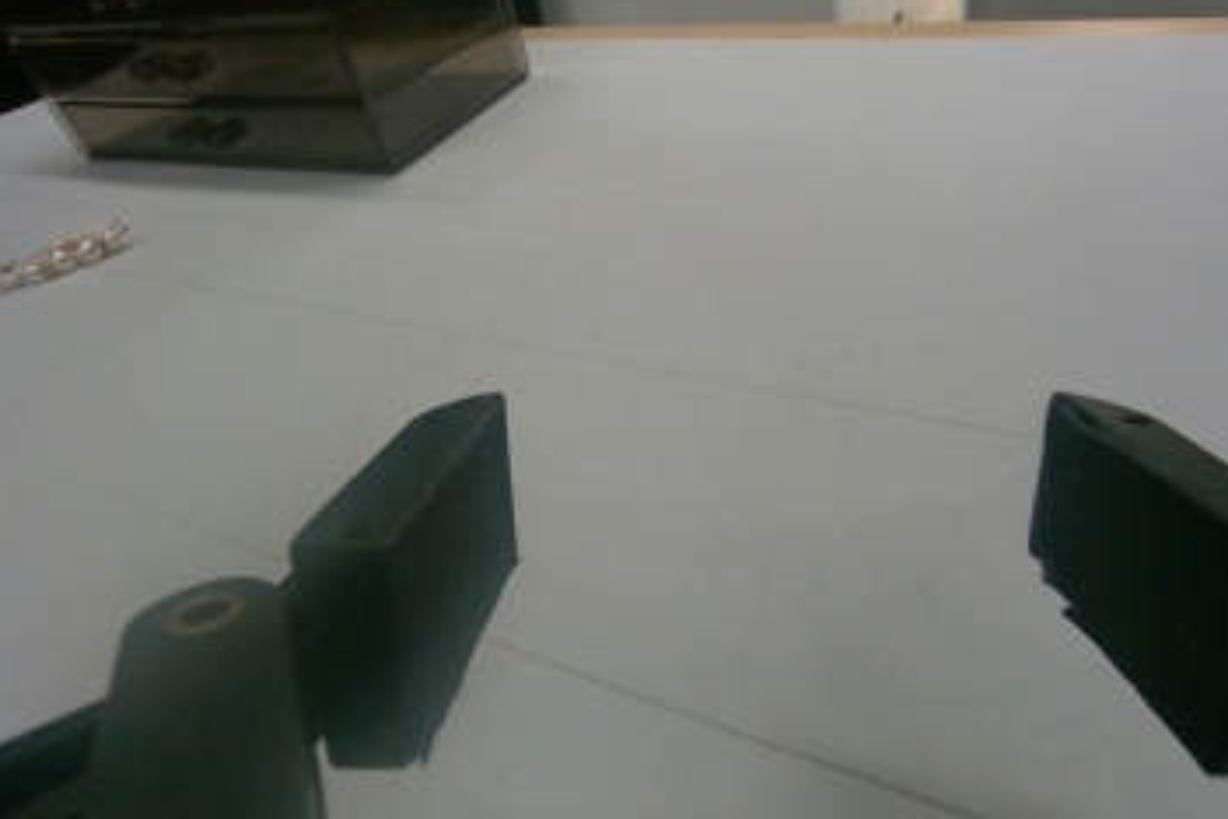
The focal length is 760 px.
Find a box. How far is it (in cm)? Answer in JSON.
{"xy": [281, 85], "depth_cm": 34.9}
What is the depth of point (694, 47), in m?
0.453
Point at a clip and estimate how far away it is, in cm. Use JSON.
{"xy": [54, 253], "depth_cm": 33.0}
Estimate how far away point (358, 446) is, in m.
0.217
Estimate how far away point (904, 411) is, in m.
0.200
